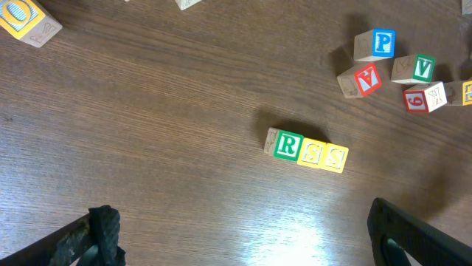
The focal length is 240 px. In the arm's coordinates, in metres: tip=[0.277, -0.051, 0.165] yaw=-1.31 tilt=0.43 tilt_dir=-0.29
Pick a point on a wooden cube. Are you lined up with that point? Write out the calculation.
Wooden cube: pixel (359, 80)
Where the gripper would land: (198, 148)
Error right in the image ≈ 0.181 m
Error up in the image ≈ 0.078 m
Image right, in the arm's axes = (cos(yaw), sin(yaw)) = (cos(-1.31), sin(-1.31)) = (0.258, -0.966)
Image up, in the arm's axes = (-sin(yaw), cos(yaw)) = (0.966, 0.258)
Move = error right * image right + error up * image up = 0.181 * (0.258, -0.966) + 0.078 * (0.966, 0.258) = (0.122, -0.155) m
New position = tip + move = (0.277, -0.051) + (0.122, -0.155) = (0.399, -0.206) m
Distance to move = sqrt(0.122^2 + (-0.155)^2) = 0.197 m
Lined up (within 0.02 m)? 0.197 >= 0.02, so no
